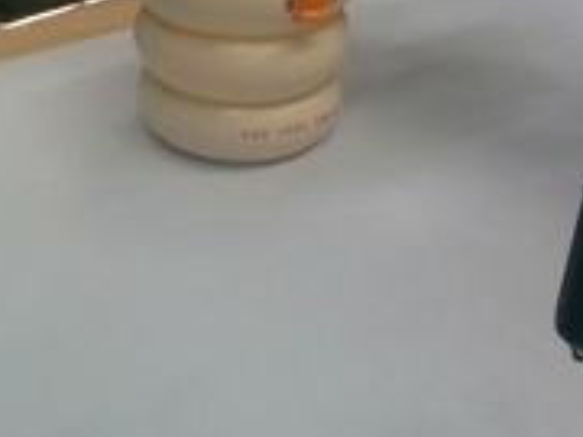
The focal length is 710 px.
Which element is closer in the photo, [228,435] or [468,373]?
[228,435]

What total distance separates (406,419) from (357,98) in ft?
0.675

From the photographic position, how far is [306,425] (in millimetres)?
228

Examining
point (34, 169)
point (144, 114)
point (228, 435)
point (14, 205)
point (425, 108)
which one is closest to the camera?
point (228, 435)

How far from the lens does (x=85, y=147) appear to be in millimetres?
337

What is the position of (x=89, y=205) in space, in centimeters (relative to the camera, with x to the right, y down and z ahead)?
(-8.9, -0.5, 30.2)

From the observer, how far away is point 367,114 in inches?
15.11

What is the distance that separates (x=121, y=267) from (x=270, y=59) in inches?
4.25

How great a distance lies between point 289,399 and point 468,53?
11.39 inches

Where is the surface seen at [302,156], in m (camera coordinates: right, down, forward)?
(0.004, -0.030, 0.347)

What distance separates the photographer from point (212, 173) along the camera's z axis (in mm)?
329

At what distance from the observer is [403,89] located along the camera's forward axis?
16.07 inches

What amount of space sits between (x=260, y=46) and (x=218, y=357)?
0.132 m

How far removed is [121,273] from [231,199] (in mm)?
67

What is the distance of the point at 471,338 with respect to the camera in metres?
0.265

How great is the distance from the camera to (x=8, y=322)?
245 mm

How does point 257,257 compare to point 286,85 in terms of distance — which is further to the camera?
point 286,85

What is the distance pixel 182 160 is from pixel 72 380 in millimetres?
136

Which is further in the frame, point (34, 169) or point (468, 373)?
point (34, 169)

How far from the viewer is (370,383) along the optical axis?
244 mm

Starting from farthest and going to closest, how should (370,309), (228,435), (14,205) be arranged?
(14,205) > (370,309) > (228,435)

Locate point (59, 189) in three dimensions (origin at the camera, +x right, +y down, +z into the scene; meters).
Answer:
(-0.105, -0.013, 0.308)

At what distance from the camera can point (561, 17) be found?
1.643 feet
